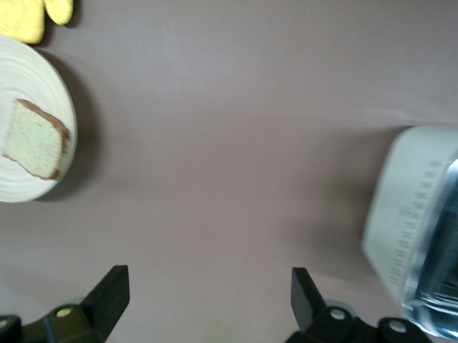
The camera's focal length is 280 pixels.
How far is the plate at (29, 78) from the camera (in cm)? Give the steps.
Actual size ≈ 27.0 cm
Opposite edges: (38, 53), (38, 196)
Size in pixels = 196 − 53 = 143 px
Distance = focal length × actual size / size in pixels = 280 × 27.0 / 143 = 52.9 cm
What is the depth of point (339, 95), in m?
0.451
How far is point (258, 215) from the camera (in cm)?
51.6
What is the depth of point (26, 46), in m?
0.475
